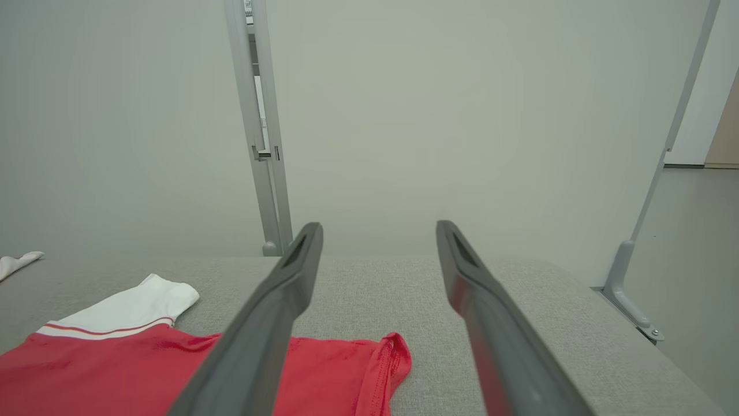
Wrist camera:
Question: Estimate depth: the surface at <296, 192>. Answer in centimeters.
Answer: 73.7 centimeters

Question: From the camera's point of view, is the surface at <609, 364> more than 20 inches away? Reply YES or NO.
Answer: NO

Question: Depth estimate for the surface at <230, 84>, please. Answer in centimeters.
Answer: 64.5 centimeters

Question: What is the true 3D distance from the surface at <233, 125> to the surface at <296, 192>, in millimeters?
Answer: 217 millimeters

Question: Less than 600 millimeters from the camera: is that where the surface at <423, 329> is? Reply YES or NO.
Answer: YES

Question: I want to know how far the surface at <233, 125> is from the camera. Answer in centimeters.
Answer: 67.7 centimeters

